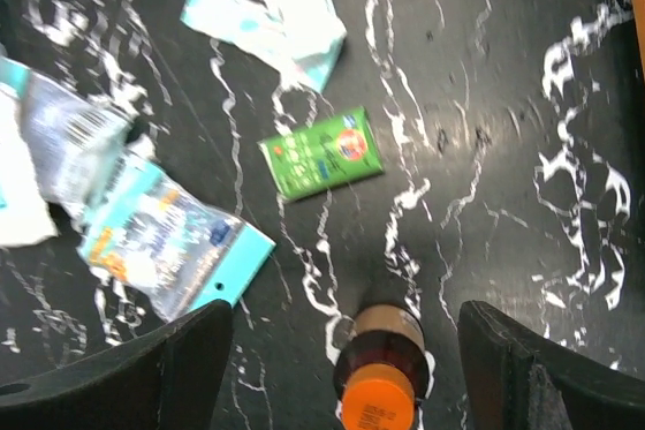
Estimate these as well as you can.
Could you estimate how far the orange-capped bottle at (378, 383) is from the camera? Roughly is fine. 0.17 m.
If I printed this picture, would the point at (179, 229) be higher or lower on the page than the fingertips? Higher.
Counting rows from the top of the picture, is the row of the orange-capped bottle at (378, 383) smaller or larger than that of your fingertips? Larger.
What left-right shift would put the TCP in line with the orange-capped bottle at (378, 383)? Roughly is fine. Right: 0.01 m.
